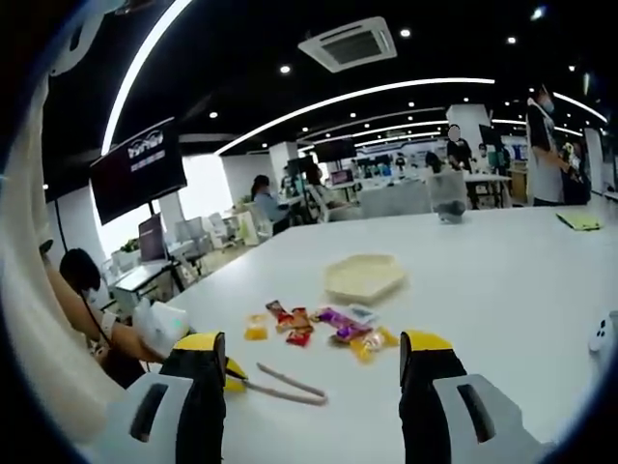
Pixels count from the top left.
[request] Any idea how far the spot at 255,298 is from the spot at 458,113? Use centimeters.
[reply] That's roughly 562.8 centimeters.
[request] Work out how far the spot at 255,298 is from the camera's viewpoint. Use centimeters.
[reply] Its depth is about 55.9 centimeters.
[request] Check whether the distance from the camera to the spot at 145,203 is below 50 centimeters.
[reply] no
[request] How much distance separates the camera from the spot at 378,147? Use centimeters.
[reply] The spot at 378,147 sits about 526.2 centimeters away.
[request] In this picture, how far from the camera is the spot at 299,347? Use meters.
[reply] Its depth is about 0.342 meters.
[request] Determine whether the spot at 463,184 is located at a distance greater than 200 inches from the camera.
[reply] no
